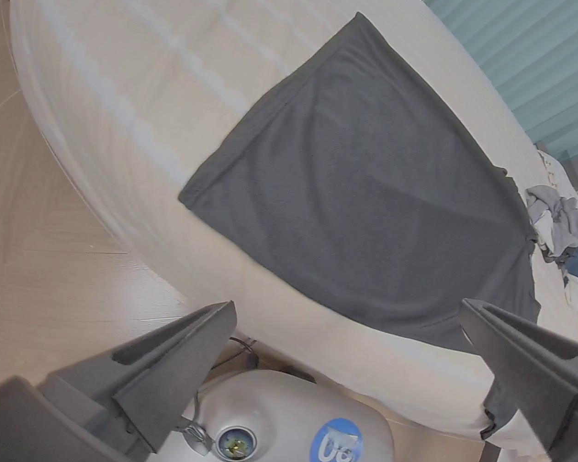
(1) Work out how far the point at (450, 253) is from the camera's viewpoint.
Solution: The estimated depth of the point at (450, 253) from the camera is 24.2 cm.
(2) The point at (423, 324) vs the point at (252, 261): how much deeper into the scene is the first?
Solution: Depth-wise, the point at (423, 324) exceeds the point at (252, 261) by 2.9 cm.
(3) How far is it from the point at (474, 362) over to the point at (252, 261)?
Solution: The point at (474, 362) and the point at (252, 261) are 28.4 cm apart.
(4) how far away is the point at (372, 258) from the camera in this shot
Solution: Seen from the camera, the point at (372, 258) lies at a depth of 19.7 cm.
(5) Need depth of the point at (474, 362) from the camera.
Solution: In this image, the depth of the point at (474, 362) is roughly 21.9 cm.
